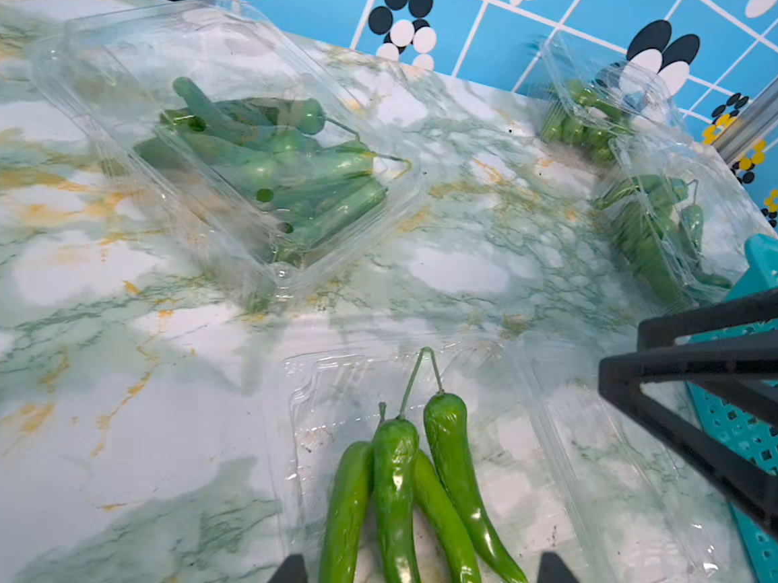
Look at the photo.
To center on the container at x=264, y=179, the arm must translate left.
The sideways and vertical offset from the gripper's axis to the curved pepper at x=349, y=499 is 1.2 in left and 2.9 in down.
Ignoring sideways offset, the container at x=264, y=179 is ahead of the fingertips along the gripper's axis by 6.8 in.
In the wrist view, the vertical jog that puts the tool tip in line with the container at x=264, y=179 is 1.8 in up.
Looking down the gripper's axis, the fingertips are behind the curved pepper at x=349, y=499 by 3.5 in.
